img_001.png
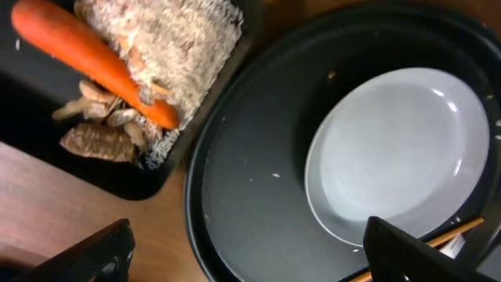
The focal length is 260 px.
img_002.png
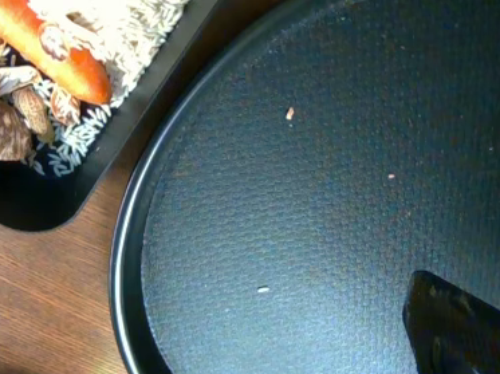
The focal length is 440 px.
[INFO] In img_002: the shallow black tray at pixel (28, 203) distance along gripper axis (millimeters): 103
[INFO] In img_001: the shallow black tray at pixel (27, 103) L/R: left
